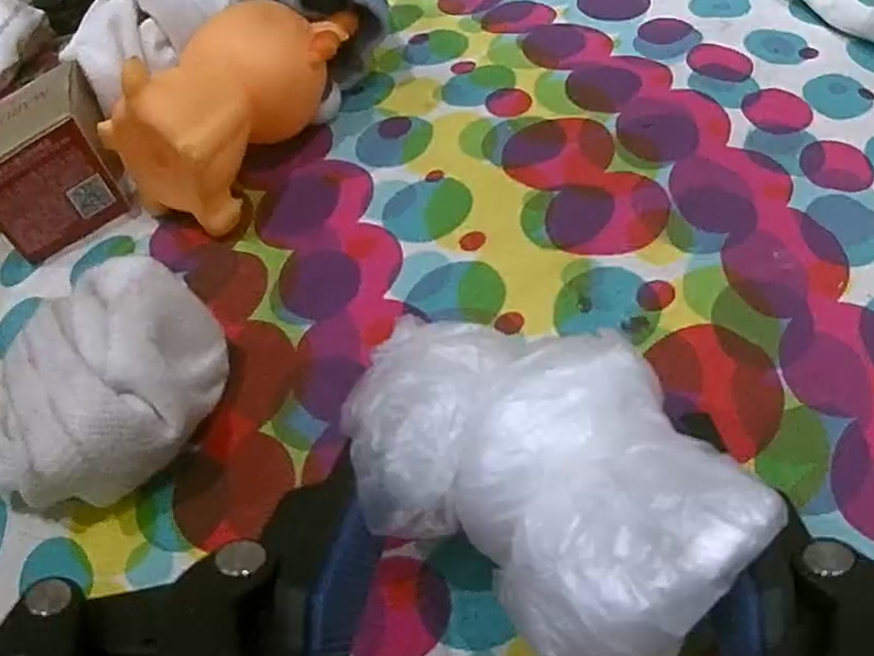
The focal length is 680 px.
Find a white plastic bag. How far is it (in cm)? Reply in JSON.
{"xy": [613, 523], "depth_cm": 7.4}
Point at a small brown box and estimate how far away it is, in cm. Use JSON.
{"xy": [39, 175], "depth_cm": 16.5}
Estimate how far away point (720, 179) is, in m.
0.178
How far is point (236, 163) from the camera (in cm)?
17.5
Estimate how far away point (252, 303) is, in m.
0.164
